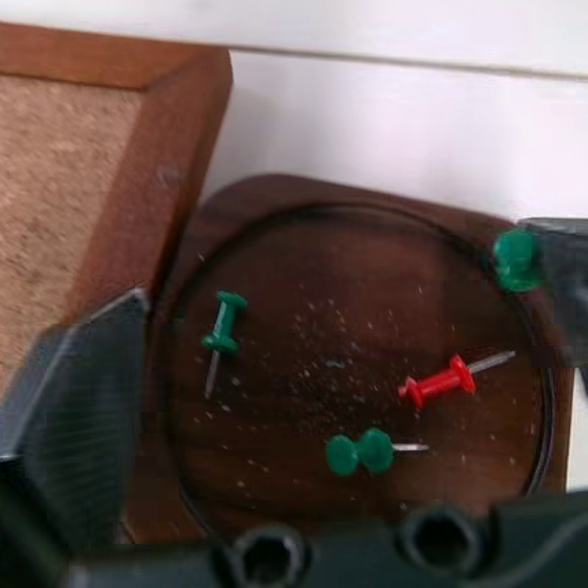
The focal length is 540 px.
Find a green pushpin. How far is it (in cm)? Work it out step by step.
Position in the image: (227, 332)
Opposite edges: (207, 398), (231, 292)
Size in pixels = √((231 − 207)² + (398 − 292)²) = 109 px
Physical size ≈ 2.5 cm
Depth = focal length × physical size ÷ size in pixels = 540 × 2.5 ÷ 109 = 12.4 cm
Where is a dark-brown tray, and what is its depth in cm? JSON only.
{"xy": [281, 222], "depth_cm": 13.6}
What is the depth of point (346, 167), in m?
0.15
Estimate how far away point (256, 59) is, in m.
0.16
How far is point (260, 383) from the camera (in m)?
0.12
